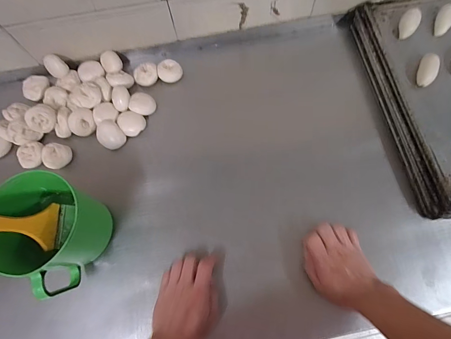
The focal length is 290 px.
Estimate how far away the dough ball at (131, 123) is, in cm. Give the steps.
Edge pixels: (116, 122), (146, 122)
True size ≈ 6.1 cm
Size in the image = 146 − 116 = 30 px
Depth = focal length × true size / size in the image = 290 × 6.1 / 30 = 59.0 cm
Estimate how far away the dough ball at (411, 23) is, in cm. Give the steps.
Edge pixels: (417, 7), (401, 39)
True size ≈ 7.4 cm
Size in the image = √((417 − 401)² + (39 − 7)²) = 36 px
Depth = focal length × true size / size in the image = 290 × 7.4 / 36 = 59.6 cm
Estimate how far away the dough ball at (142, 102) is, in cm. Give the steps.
Edge pixels: (128, 104), (156, 104)
True size ≈ 5.8 cm
Size in the image = 156 − 128 = 28 px
Depth = focal length × true size / size in the image = 290 × 5.8 / 28 = 60.1 cm
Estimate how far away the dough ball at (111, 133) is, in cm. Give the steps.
Edge pixels: (99, 122), (119, 148)
True size ≈ 6.5 cm
Size in the image = √((119 − 99)² + (148 − 122)²) = 33 px
Depth = focal length × true size / size in the image = 290 × 6.5 / 33 = 57.1 cm
